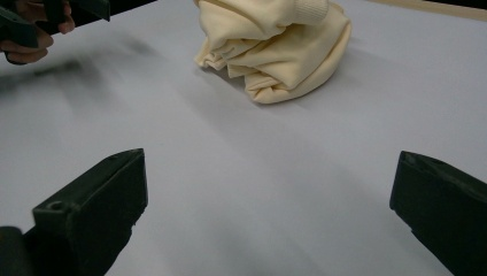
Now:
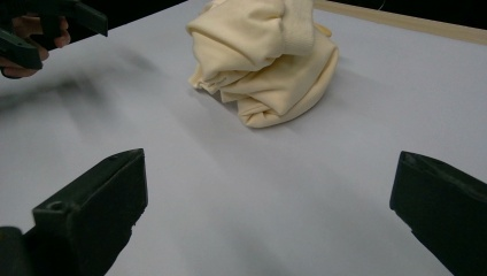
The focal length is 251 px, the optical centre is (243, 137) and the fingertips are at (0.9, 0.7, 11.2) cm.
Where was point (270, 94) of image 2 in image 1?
[279, 67]
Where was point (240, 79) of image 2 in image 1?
[249, 50]
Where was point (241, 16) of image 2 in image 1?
out of view
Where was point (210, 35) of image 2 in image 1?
[218, 1]
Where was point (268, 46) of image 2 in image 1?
[279, 10]
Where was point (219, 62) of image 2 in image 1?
[227, 29]
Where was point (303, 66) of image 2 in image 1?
[315, 38]
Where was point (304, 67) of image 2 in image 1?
[316, 39]
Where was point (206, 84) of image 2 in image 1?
[212, 60]
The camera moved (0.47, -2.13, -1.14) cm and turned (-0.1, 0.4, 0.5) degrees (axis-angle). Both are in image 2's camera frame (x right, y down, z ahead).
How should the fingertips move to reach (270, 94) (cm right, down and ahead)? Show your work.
Same point in image 1: (279, 67)
Lens distortion: small
With the camera's turn undone = (279, 67) rotated by (0.1, -0.4, -0.5) degrees = (277, 66)
Shift in y = 66 - 94 = -28 px
Pixels from centre = 66 - 137 = -71 px
Depth = (focal length × move down - pixels from centre × move ahead) / shift = (251 × (-2.13) - (-71) × (-1.14)) / (-28) = (-534.63 - 80.94) / (-28) = -615.57 / (-28) = 22.0 cm
Right of the camera = (x - centre x) × depth / focal length = (270 - 243) × 22.0 / 251 = 2.4 cm
Down from the camera = (y - centre y) × depth / focal length = (94 - 137) × 22.0 / 251 = -3.8 cm
From the fingertips = (right, down, depth) - fingertips = (2.4, -3.8, 22.0) - (0.9, 0.7, 11.2) = (1.5, -4.5, 10.8) cm
Between the fingers? no
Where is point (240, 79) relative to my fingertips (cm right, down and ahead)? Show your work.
Same point in image 1: (249, 50)
Lens distortion: small
With the camera's turn undone = (249, 50) rotated by (0.1, -0.4, -0.5) degrees = (246, 49)
Shift in y = 49 - 79 = -30 px
Pixels from centre = 49 - 137 = -88 px
Depth = (focal length × move down - pixels from centre × move ahead) / shift = (251 × (-2.13) - (-88) × (-1.14)) / (-30) = (-534.63 - 100.32) / (-30) = -634.95 / (-30) = 21.2 cm
Right of the camera = (x - centre x) × depth / focal length = (240 - 243) × 21.2 / 251 = -0.3 cm
Down from the camera = (y - centre y) × depth / focal length = (79 - 137) × 21.2 / 251 = -4.9 cm
From the fingertips = (right, down, depth) - fingertips = (-0.3, -4.9, 21.2) - (0.9, 0.7, 11.2) = (-1.2, -5.6, 10.0) cm
Between the fingers? no
